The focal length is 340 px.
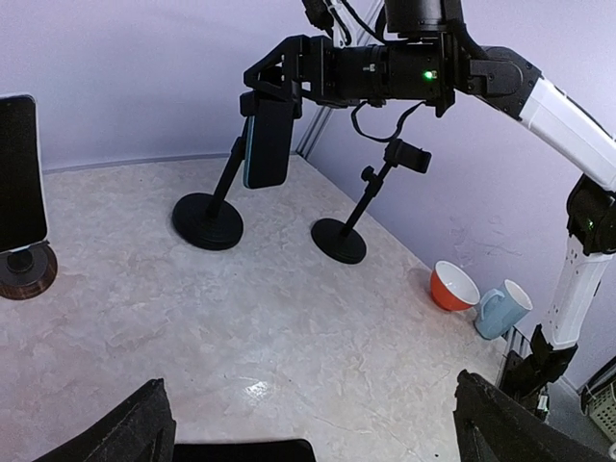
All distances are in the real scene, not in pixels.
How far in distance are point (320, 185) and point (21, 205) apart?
2.141 feet

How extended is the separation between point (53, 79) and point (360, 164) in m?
0.730

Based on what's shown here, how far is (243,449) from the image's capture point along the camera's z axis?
269mm

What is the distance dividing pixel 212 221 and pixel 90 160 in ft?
0.861

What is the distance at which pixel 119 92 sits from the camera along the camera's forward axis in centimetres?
46.6

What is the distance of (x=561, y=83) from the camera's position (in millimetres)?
535

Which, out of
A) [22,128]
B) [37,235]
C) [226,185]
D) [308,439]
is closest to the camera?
[22,128]

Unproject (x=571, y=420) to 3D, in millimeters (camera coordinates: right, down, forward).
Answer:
(572, 411, 504)

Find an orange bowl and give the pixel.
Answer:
(452, 286)

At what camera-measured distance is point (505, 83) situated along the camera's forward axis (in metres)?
0.247

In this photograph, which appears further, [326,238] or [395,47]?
[326,238]

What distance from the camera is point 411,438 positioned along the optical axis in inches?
14.22

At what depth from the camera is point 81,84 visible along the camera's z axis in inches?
15.87

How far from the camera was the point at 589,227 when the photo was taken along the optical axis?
1.111ft

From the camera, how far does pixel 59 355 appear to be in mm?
254

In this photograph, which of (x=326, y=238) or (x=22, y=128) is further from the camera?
(x=326, y=238)

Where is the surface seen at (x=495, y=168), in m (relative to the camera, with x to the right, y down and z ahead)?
(0.418, -0.141, 0.677)

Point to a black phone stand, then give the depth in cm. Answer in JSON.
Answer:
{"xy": [207, 220], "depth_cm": 49.9}

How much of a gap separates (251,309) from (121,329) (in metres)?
0.167
